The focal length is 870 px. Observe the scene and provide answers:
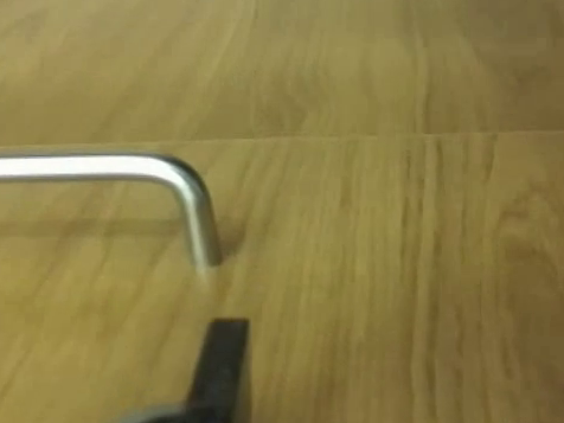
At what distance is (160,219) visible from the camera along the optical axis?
257 millimetres

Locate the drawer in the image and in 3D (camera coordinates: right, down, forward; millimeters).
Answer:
[452, 284], at (42, 18, 215)

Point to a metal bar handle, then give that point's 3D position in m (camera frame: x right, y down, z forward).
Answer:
(1, 168), at (-0.070, -0.011, 0.222)

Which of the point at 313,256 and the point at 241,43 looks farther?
the point at 241,43

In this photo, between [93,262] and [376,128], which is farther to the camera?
[376,128]

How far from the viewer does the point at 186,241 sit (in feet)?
0.803

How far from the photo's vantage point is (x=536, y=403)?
0.176 meters

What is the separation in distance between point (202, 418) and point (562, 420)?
0.085 metres

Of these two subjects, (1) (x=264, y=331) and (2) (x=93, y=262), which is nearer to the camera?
(1) (x=264, y=331)

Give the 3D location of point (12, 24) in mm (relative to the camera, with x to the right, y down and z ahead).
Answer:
(-163, -113, 536)

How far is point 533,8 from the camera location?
477 millimetres

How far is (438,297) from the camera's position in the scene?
21.1cm

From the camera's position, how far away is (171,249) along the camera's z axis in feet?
0.793

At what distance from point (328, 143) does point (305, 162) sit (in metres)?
0.014

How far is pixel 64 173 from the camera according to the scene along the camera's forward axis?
0.221 metres

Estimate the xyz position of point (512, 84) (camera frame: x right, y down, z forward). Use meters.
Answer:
(0.103, -0.057, 0.387)

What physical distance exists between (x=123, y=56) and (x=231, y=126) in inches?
4.71

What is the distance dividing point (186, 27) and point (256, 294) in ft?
1.026

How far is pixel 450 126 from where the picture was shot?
0.356m
